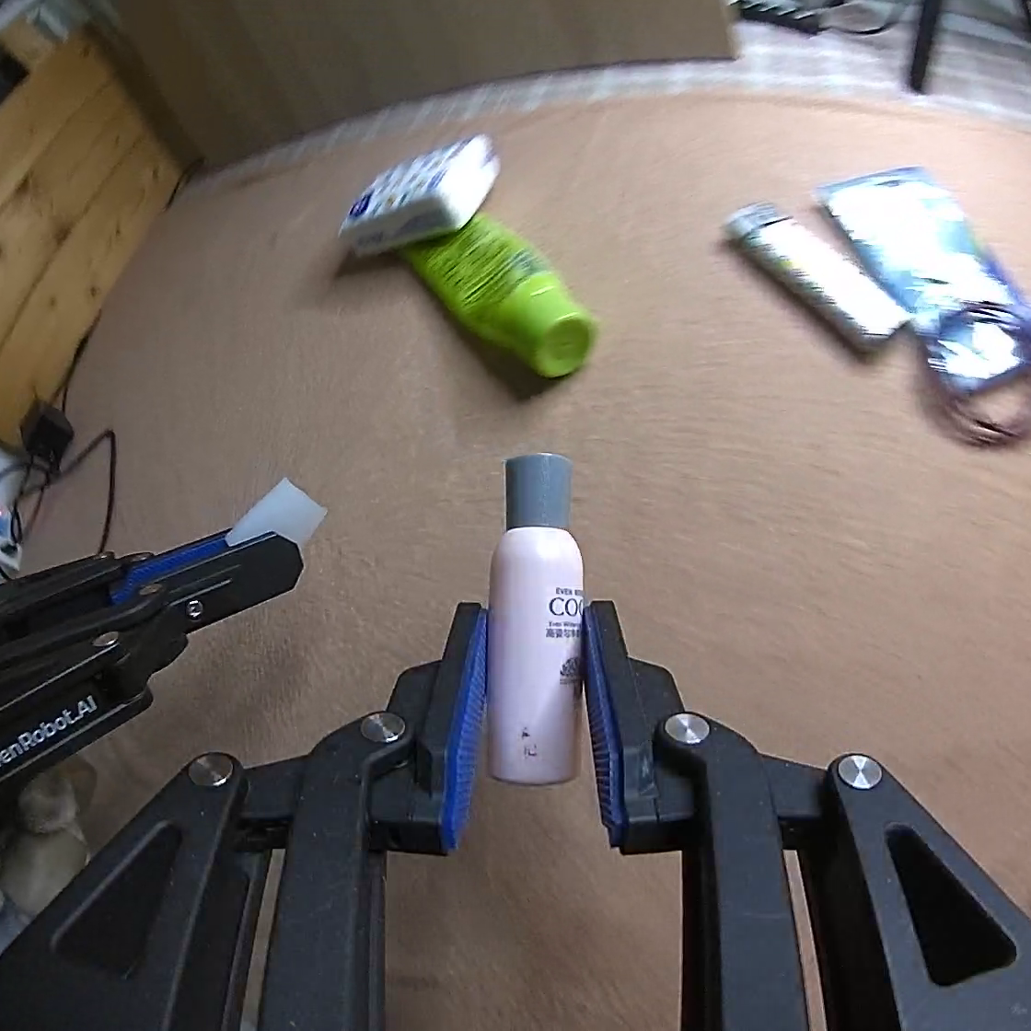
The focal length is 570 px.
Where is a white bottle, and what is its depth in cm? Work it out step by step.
Location: (538, 600)
Edge pixels: (488, 618), (581, 619)
Size in pixels = √((581 − 488)² + (619 − 618)²) = 93 px
Actual size ≈ 1.9 cm
Depth = focal length × actual size / size in pixels = 570 × 1.9 / 93 = 11.6 cm
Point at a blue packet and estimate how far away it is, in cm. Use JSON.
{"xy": [906, 226], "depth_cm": 18.1}
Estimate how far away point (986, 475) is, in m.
0.14
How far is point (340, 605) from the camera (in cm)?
21.7
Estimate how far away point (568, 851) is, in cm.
15.1
